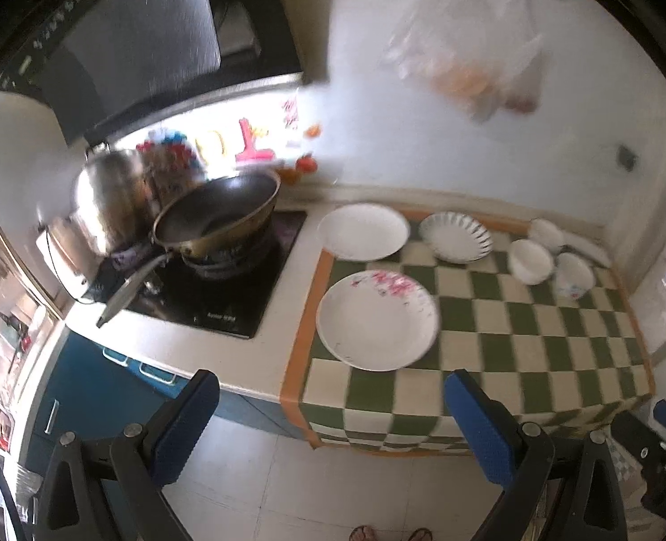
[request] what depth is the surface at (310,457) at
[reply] ~96.3 centimetres.
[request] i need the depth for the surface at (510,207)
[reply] ~66.3 centimetres.
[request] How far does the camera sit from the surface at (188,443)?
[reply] ~7.3 centimetres.
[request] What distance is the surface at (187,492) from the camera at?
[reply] ~83.0 centimetres.
